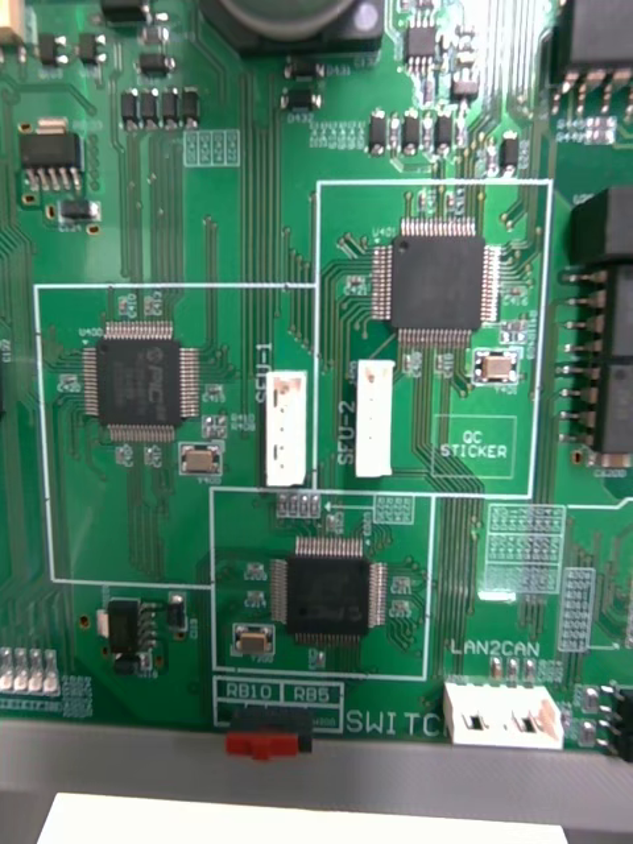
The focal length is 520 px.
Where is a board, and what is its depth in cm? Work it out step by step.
Location: (480, 508)
Opposite edges: (316, 49), (316, 737)
Apparent span = 737 − 49 = 688 px
True span ≈ 7.9 cm
Distance = focal length × true span / apparent span = 520 × 7.9 / 688 = 6.0 cm
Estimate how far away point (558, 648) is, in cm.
6.1
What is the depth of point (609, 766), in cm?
6.3
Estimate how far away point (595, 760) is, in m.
0.06
